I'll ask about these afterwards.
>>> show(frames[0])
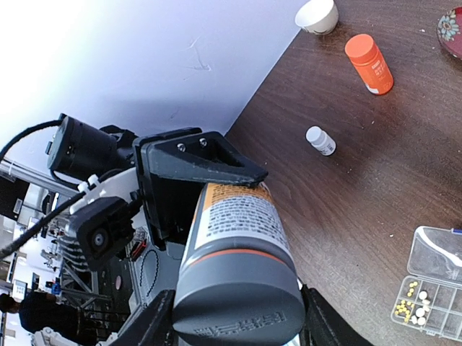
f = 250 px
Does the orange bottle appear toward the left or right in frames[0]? Right.
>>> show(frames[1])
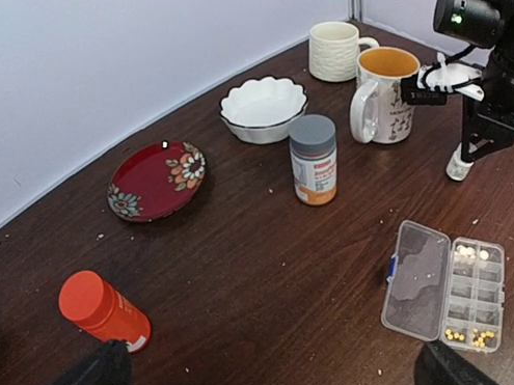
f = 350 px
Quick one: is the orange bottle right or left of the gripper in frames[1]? Left.
